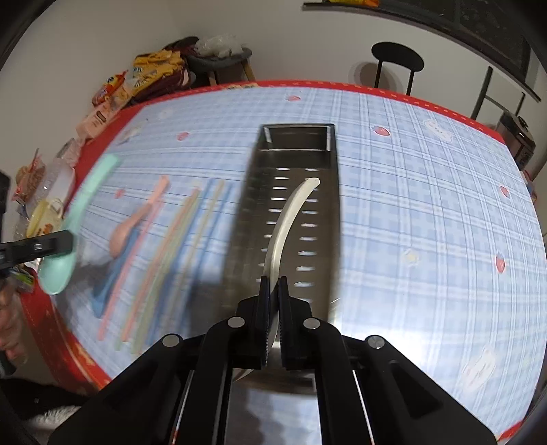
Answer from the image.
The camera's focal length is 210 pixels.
Let me know the depth of the point at column 257, row 127. (Unit: cm) Roughly is fine. Number only. 32
How far into the scene is the point at column 181, row 153, counting from the camera, in cm? Roughly is fine. Number only. 32
Does the camera see the point at column 297, row 235 at a greater distance than the point at column 260, row 114? no
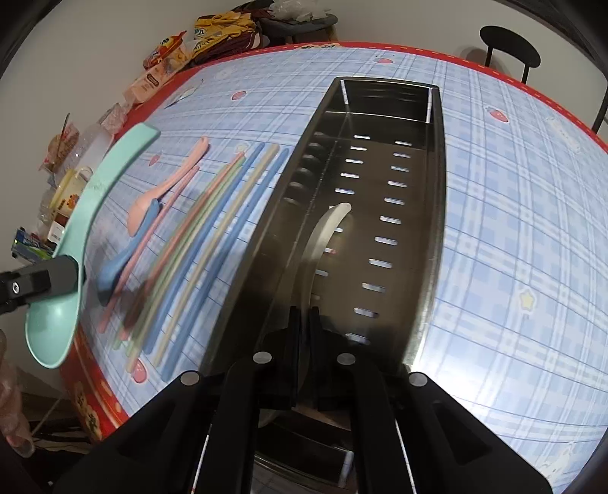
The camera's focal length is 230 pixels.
Let me know the depth of the point at column 371, row 186. (Unit: cm) Roughly is fine. Number only. 16
How far into the scene is the point at column 479, row 297, counting from the camera, in cm? Roughly is fine. Number only. 11
Does the camera see the point at column 204, row 109 at a greater distance than the point at column 484, row 338? yes
